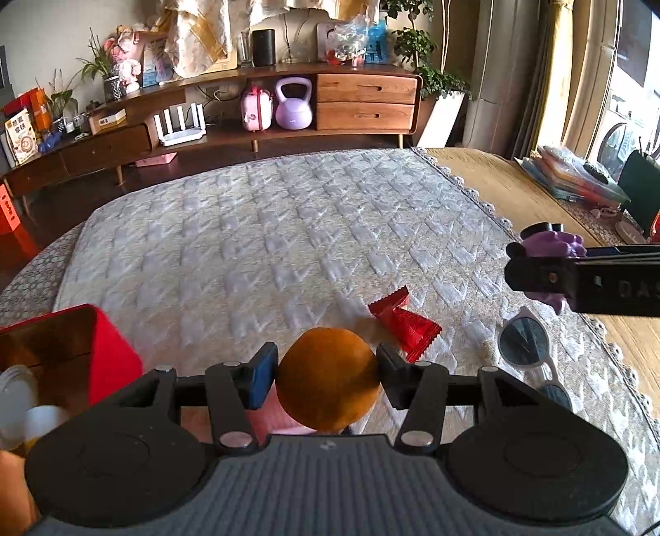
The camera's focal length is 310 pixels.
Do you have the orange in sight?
yes
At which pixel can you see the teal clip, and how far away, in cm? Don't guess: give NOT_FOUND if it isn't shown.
NOT_FOUND
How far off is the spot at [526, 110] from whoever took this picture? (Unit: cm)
122.8 cm
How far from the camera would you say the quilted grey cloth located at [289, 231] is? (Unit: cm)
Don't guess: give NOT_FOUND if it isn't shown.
31.3 cm
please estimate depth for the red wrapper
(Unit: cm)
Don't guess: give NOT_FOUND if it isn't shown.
21.5 cm
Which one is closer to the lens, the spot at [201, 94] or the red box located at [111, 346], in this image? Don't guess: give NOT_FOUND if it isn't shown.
the red box located at [111, 346]
